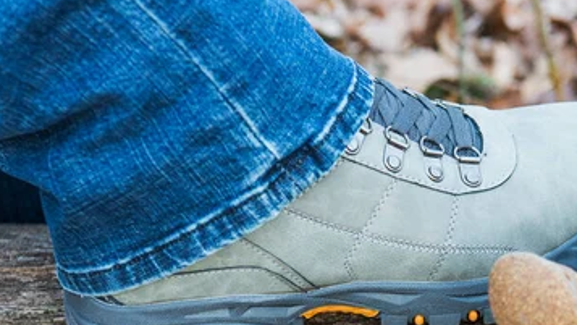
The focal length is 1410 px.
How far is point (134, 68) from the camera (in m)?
0.603
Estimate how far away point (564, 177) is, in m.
0.703
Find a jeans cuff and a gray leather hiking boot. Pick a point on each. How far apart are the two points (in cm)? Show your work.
Jeans cuff: pixel (241, 206), depth ≈ 64.6 cm
Gray leather hiking boot: pixel (385, 232), depth ≈ 67.9 cm
Offset across the image ≈ 6.5 cm
Depth offset = 67.9 - 64.6 = 3.3 cm
Total distance = sqrt(offset across the image^2 + depth offset^2) = sqrt(6.5^2 + 3.3^2) = 7.3 cm
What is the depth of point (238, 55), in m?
0.617
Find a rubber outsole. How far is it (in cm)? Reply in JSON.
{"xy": [283, 314], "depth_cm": 69.4}
